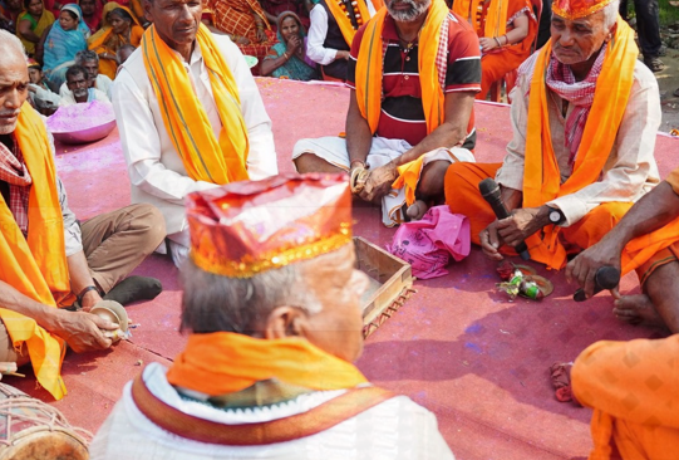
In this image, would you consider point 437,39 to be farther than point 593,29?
Yes

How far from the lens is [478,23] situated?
725 centimetres

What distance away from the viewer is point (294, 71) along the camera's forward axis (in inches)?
322

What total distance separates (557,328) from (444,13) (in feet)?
6.63

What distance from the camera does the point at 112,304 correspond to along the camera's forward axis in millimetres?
3836

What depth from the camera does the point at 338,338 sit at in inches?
65.1

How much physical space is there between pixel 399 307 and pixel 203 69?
176 centimetres

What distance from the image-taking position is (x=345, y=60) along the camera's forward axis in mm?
7501

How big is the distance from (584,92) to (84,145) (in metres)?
4.18

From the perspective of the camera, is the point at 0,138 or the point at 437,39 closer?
the point at 0,138

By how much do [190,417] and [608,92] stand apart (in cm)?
312

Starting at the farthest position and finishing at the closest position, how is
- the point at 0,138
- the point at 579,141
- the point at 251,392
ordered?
the point at 579,141, the point at 0,138, the point at 251,392

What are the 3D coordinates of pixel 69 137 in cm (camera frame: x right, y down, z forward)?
(-217, -74, 666)

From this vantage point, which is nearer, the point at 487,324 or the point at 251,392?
the point at 251,392

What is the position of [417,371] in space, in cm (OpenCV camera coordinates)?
(33, 60, 351)

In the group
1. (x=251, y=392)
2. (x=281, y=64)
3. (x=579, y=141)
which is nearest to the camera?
(x=251, y=392)

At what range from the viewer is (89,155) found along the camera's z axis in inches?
255

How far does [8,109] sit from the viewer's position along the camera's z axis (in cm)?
344

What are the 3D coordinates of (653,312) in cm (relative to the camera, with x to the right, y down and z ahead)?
(134, 35, 361)

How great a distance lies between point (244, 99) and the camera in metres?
4.80

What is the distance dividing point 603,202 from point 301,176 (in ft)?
8.74

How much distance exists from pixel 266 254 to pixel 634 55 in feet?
9.99

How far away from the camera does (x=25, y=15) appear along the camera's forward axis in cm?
971
